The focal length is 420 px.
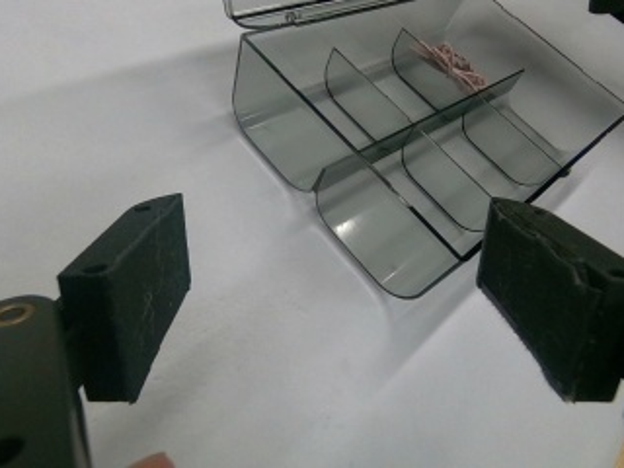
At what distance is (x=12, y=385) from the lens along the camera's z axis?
0.055 meters

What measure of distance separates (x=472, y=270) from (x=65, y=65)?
211mm

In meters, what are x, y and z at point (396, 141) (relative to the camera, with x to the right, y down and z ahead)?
(0.041, -0.045, 0.207)

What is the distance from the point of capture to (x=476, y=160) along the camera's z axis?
241 millimetres

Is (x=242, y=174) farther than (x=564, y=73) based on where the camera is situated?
No

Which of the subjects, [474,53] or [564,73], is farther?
[474,53]

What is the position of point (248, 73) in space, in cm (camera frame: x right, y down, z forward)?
(-2.6, -6.7, 17.5)

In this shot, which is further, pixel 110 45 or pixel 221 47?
pixel 221 47

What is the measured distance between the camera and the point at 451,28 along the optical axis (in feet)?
0.934

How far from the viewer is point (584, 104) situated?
0.247 m

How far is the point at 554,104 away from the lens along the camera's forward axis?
259 millimetres

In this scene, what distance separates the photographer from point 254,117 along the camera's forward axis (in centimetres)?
18.7

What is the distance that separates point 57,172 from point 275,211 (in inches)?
3.41

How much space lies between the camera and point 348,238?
184mm

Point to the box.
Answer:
(422,147)

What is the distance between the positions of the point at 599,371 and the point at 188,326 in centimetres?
11.8

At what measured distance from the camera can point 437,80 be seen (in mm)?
271

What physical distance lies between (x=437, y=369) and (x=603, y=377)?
0.095 meters
